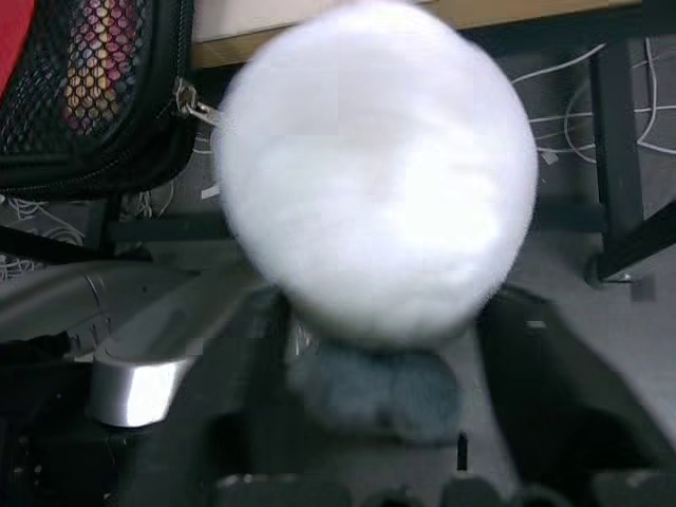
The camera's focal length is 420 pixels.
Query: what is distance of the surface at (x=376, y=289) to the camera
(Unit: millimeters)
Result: Its depth is about 77 mm.
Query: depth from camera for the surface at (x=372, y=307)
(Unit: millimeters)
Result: Around 79 mm.
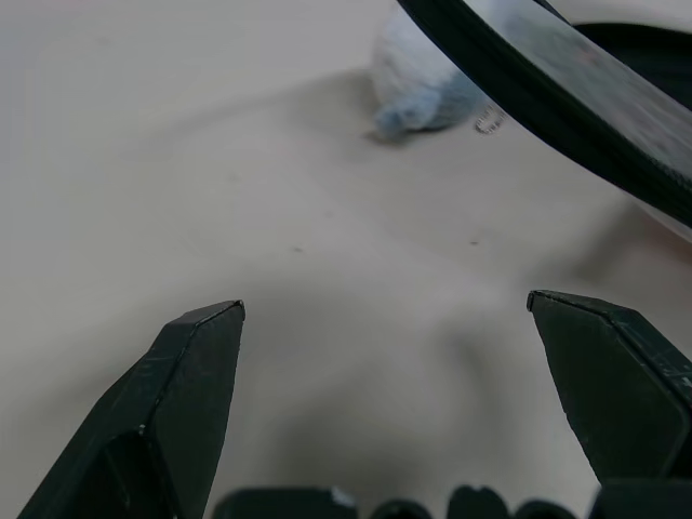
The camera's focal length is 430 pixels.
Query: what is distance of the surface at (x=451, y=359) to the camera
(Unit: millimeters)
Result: Its depth is about 130 mm.
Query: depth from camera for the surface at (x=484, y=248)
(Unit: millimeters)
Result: Around 163 mm.
